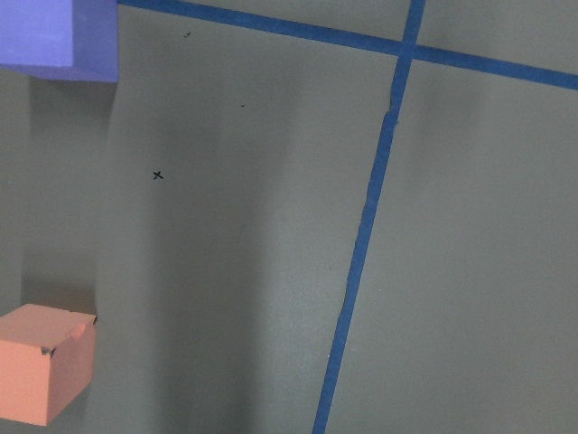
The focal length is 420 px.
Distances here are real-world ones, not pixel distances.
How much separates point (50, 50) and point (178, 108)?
0.089m

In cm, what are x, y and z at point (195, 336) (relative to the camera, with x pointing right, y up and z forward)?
(-7.7, -9.9, 34.0)

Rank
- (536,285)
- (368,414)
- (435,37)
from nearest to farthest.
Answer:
1. (435,37)
2. (536,285)
3. (368,414)

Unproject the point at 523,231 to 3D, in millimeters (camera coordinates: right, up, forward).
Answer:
(174, -12, 312)

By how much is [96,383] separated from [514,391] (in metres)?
0.343

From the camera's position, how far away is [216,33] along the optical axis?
304 millimetres

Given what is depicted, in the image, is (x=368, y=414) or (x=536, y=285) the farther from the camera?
(x=368, y=414)

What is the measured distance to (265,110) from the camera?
0.310 metres

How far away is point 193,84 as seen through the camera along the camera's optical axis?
0.310 meters

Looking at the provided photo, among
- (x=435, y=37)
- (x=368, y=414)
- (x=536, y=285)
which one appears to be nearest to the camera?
(x=435, y=37)

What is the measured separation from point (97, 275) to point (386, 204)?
0.237 m

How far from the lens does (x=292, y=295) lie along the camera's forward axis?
13.00 inches

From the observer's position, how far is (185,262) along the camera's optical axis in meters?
0.331

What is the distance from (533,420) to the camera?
0.334 metres

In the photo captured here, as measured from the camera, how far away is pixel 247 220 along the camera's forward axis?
1.060ft

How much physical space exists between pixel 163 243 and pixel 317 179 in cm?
13.2

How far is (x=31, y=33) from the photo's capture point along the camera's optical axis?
25.3cm

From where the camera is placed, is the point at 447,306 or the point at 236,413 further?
the point at 236,413

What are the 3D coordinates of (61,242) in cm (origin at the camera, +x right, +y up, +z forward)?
(-18.3, -2.2, 33.5)

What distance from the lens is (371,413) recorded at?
34.1 cm

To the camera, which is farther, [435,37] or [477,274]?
[477,274]

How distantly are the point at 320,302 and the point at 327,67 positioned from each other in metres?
0.178

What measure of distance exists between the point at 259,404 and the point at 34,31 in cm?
31.3
